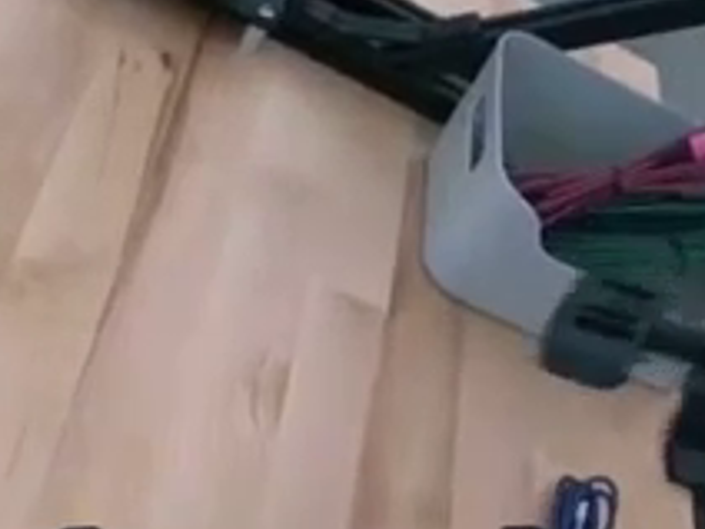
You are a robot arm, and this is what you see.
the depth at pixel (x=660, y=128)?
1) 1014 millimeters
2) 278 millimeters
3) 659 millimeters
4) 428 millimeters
3)

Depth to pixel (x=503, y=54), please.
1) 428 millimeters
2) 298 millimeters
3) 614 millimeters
3)

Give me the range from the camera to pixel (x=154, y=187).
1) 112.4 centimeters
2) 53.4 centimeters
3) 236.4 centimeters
2)

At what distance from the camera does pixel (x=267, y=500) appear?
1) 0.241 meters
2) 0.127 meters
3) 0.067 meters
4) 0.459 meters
4)

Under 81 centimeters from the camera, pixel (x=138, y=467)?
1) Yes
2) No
1)

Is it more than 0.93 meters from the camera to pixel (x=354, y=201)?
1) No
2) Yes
1)

